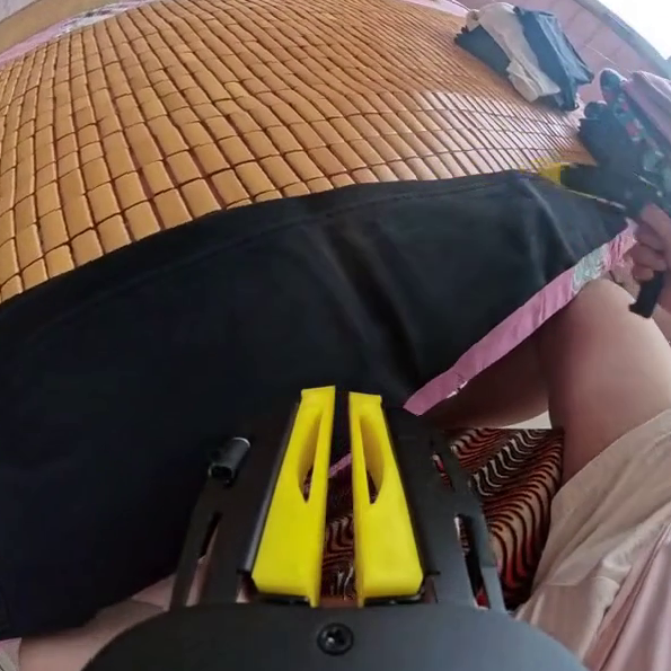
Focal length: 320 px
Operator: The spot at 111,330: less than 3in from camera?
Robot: no
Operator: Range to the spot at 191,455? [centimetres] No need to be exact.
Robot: 18cm
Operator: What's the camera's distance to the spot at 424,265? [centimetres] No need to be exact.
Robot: 27cm
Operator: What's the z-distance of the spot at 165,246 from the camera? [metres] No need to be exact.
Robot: 0.22m
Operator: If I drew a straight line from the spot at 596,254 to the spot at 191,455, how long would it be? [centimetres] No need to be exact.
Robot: 64cm
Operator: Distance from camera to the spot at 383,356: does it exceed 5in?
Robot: yes
